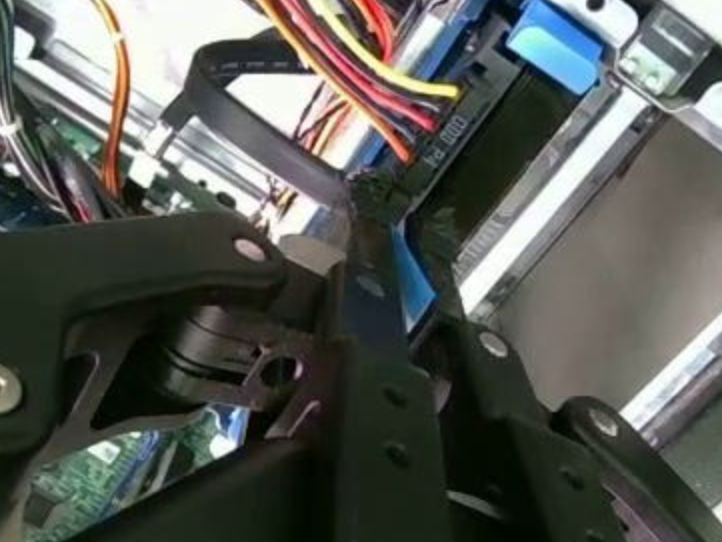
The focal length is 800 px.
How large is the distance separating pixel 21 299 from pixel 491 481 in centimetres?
5.9

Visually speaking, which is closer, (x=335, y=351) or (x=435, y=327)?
(x=335, y=351)

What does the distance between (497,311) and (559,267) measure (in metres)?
0.040

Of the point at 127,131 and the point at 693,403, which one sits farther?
the point at 127,131

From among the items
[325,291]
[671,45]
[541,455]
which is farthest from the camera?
[671,45]

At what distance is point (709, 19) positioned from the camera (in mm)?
133

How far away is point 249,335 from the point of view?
0.109 m

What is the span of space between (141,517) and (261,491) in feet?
0.043

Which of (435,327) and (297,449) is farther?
(435,327)

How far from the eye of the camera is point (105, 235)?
0.320ft

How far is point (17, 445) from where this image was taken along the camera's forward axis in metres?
0.065

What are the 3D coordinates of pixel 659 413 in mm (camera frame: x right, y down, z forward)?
(61, 29, 163)

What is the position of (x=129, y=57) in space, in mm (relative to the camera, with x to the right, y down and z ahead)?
(-84, -77, 285)

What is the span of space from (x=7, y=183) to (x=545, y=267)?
0.214 metres

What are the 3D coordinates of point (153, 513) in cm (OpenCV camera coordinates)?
(-1.9, 2.2, 7.1)

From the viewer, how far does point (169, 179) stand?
316 millimetres

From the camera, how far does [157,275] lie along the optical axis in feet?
0.315

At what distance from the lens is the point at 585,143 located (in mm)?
155

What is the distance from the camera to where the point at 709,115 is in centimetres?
14.9

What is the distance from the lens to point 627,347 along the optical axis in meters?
0.219

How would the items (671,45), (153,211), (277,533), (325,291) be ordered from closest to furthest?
(277,533)
(325,291)
(671,45)
(153,211)

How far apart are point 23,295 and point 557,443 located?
6.6cm

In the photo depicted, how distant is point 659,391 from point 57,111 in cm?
25.0
